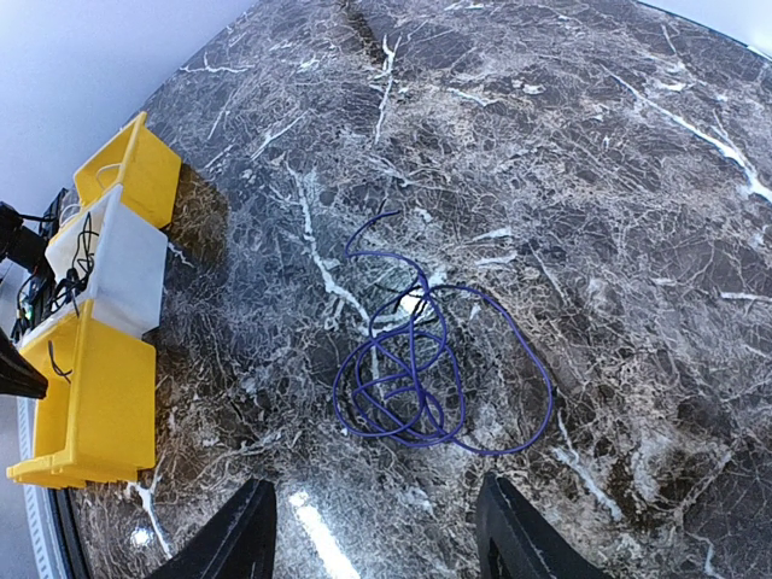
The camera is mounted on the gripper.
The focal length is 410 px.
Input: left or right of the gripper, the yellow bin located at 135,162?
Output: left
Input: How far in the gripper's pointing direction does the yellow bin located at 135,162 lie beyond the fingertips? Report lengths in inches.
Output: 12.1
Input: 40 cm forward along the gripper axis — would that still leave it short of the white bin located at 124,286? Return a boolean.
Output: False
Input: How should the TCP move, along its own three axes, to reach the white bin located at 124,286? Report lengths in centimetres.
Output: 20.4 left, 3.7 down, 20.4 forward
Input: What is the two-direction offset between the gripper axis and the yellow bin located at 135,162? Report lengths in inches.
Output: 9.4 left, 2.0 up
